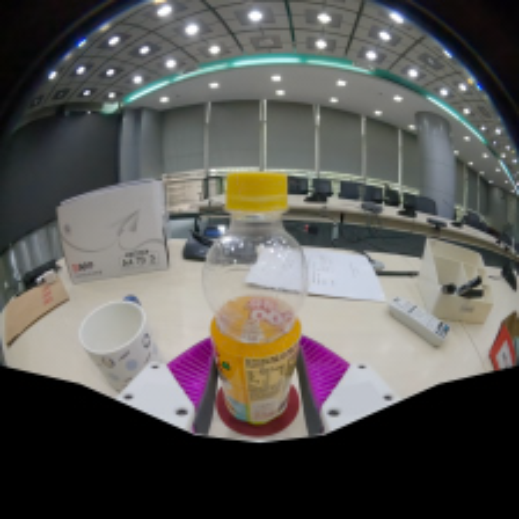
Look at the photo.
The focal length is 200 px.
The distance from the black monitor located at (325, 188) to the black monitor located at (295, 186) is 813 millimeters.
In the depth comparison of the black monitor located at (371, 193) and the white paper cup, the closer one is the white paper cup.
